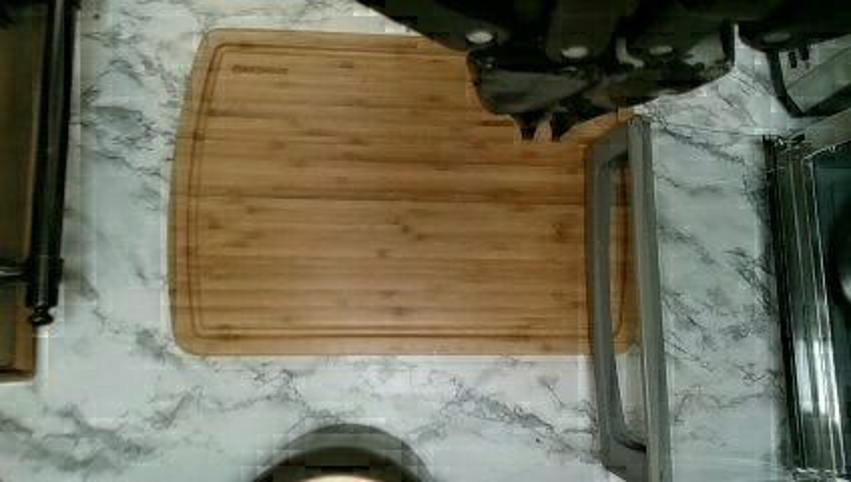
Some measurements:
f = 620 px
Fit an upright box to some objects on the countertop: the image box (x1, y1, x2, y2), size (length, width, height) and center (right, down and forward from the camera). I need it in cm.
wooden cutting board: [169, 30, 616, 355], [37.5, 29.1, 1.9], [-3.4, -4.6, 56.7] cm

